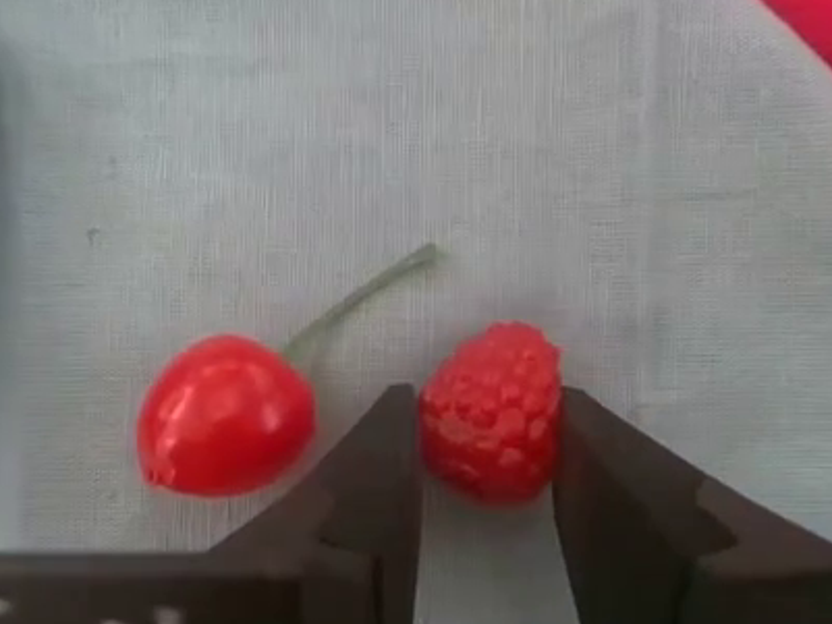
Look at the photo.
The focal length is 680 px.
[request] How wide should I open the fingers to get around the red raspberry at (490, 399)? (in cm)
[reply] around 2.0 cm
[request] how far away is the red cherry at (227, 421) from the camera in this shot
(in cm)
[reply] around 9.2 cm
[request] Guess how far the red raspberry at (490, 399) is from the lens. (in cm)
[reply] around 9.8 cm
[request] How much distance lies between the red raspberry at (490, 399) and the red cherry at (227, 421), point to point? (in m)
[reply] around 0.037 m
